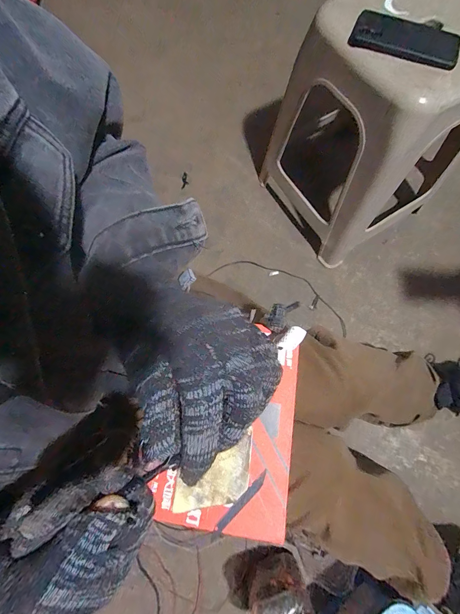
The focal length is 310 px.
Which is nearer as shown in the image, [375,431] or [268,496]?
[268,496]

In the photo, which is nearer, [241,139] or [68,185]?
[68,185]

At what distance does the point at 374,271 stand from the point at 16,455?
2.767 feet

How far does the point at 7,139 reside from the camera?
180 mm

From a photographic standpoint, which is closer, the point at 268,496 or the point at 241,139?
the point at 268,496

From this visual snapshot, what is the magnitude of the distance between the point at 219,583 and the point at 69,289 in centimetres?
71.5

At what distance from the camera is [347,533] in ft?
1.384

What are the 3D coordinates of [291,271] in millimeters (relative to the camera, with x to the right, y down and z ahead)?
(171, -104, 835)

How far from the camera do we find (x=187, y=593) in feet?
2.175

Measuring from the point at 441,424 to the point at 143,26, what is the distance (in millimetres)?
1882

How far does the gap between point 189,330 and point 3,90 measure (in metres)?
0.179

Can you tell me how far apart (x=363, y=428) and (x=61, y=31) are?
0.854 metres

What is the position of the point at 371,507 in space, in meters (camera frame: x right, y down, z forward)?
(0.191, 0.264, 0.430)

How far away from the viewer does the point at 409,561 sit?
1.600ft

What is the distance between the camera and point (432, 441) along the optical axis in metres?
0.725

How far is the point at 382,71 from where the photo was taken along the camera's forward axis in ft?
1.431

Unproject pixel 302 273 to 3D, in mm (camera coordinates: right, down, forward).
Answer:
(199, -97, 830)

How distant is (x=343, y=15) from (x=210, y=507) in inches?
28.44

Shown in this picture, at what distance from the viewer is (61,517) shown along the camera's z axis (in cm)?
17.5

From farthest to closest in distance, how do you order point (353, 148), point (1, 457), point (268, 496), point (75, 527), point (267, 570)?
point (353, 148) > point (267, 570) > point (268, 496) > point (1, 457) > point (75, 527)

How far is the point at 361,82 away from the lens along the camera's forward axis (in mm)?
445

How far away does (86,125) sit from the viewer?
0.795 feet

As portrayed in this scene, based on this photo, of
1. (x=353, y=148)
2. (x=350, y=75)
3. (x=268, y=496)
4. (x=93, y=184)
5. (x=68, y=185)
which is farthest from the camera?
(x=353, y=148)
